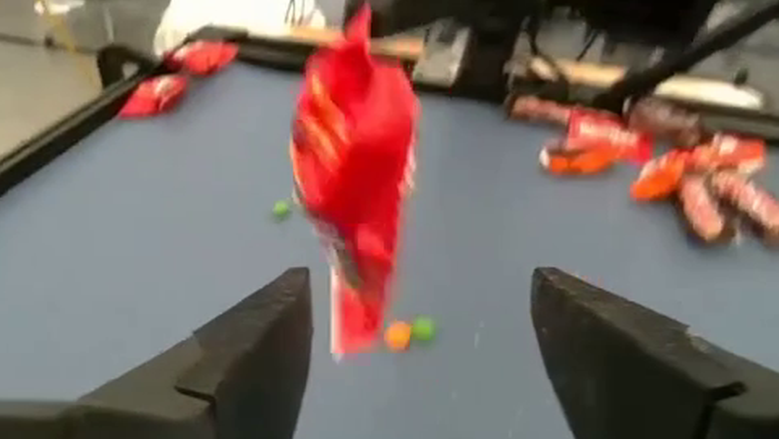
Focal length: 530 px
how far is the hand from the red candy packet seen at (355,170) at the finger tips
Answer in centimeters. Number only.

3.4

